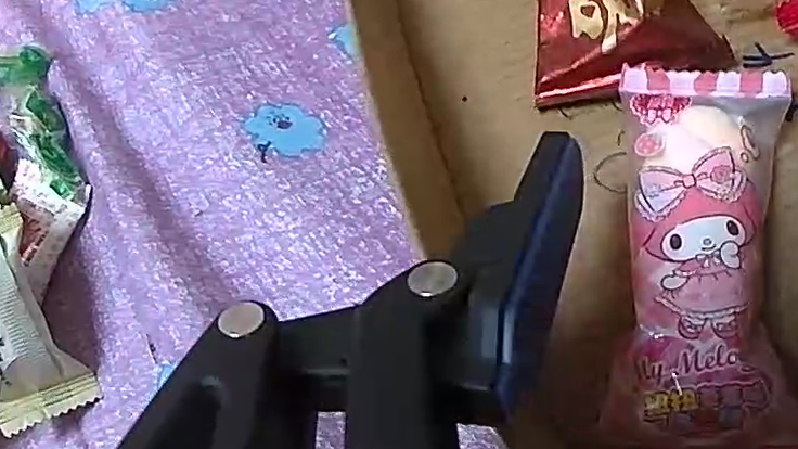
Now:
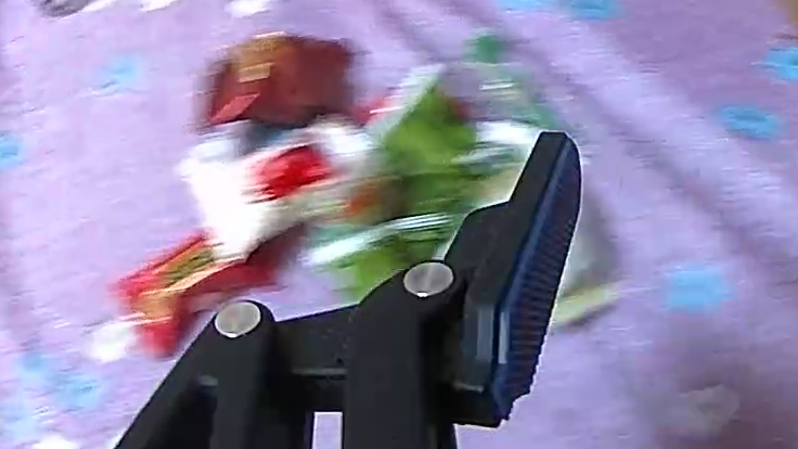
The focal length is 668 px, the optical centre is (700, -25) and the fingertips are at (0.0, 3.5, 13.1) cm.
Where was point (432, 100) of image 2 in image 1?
out of view
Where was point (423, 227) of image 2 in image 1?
out of view
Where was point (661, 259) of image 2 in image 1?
[137, 347]
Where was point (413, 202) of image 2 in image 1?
out of view
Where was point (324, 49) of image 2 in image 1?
out of view
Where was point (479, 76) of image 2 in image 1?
[10, 106]
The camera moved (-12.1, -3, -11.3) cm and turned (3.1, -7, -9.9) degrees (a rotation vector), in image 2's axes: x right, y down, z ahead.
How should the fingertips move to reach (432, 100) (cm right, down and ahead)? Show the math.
Same point in image 1: out of view, so can't triangulate
Estimated depth: about 23.7 cm
Right of the camera: about -10.3 cm
Down from the camera: about 4.8 cm
From the fingertips = (right, down, depth) - fingertips = (-10.3, 4.8, 23.7) - (0.0, 3.5, 13.1) = (-10.3, 1.3, 10.6) cm
Between the fingers? no
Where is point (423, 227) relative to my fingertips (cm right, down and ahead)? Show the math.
Same point in image 1: out of view, so can't triangulate
Estimated depth: about 20.0 cm
Right of the camera: about -9.4 cm
Down from the camera: about 8.5 cm
From the fingertips = (right, down, depth) - fingertips = (-9.4, 8.5, 20.0) - (0.0, 3.5, 13.1) = (-9.4, 5.0, 6.9) cm
Between the fingers? no
